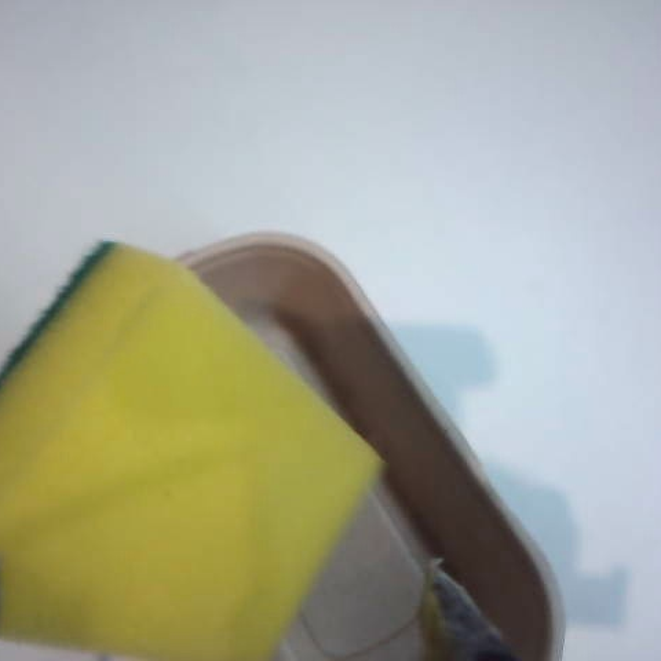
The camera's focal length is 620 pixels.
**How far away is the sponge from the hand's fingertips, in cm? Roughly is fine. Answer in a sentence.**
I estimate 4cm.

